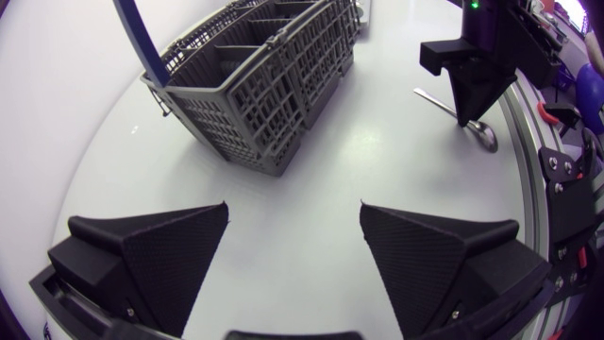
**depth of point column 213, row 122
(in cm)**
15.4 cm.

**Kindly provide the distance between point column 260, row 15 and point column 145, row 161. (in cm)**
26.8 cm.

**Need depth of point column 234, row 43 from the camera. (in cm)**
18.5 cm.

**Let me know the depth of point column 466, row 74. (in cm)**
12.0 cm.

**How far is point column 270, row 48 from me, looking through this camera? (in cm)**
13.0 cm.

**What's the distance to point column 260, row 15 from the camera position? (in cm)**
19.6 cm.

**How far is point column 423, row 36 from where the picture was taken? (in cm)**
29.1 cm.

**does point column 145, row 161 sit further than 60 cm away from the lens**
No.

